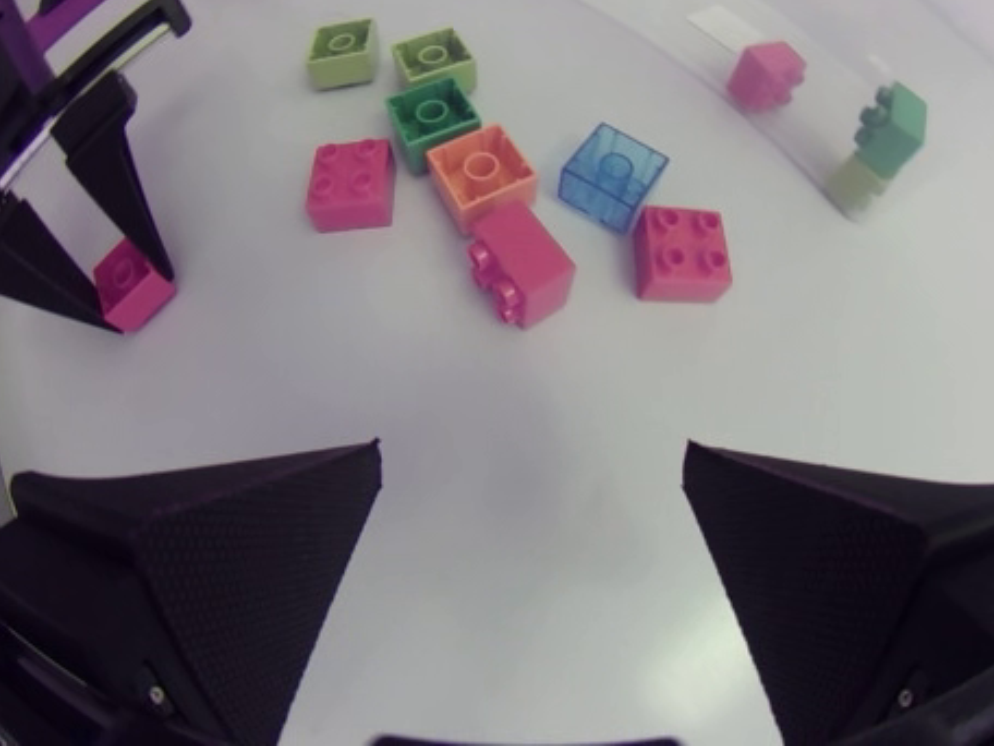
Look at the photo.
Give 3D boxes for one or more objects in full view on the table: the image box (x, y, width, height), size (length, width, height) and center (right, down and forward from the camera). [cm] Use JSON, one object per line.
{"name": "blue translucent toy brick", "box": [558, 124, 111, 109], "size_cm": [3.3, 3.1, 2.3], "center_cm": [4.4, -7.4, 18.0]}

